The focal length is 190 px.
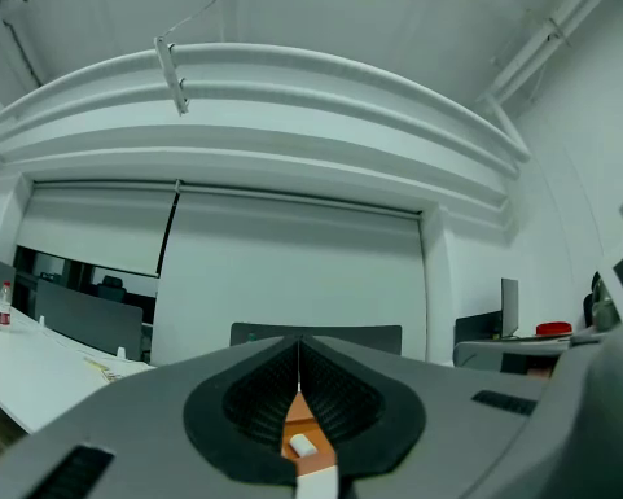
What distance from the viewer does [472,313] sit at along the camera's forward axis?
119.1 cm

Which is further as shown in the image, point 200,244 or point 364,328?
point 200,244

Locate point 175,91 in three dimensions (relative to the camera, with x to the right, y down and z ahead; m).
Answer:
(-0.664, -0.785, 0.667)

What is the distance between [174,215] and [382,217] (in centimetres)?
145.7

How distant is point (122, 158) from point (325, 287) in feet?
5.220

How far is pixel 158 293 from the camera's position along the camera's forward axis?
0.965m

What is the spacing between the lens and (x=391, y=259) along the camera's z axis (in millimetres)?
1339

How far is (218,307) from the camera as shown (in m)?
1.031

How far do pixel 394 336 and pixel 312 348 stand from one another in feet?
3.320

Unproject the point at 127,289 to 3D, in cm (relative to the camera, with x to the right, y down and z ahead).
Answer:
(-116.4, 27.6, 94.5)

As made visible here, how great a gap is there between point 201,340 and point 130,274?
0.640 metres

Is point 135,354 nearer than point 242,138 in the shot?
Yes

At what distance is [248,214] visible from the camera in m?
1.199

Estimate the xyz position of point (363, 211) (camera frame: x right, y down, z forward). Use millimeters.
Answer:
(376, -269, 1384)

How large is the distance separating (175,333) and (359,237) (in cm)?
130.1

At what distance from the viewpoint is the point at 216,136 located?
1.020 metres

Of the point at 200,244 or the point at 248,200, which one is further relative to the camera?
the point at 248,200

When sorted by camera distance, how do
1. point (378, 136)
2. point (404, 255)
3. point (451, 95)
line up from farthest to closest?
point (451, 95) > point (404, 255) > point (378, 136)

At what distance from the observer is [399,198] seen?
1308mm

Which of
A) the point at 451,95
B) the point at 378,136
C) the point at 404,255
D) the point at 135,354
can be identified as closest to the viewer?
the point at 135,354

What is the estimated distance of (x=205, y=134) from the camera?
99.1 centimetres

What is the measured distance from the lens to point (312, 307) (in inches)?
45.19

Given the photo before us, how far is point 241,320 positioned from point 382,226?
113.4 cm
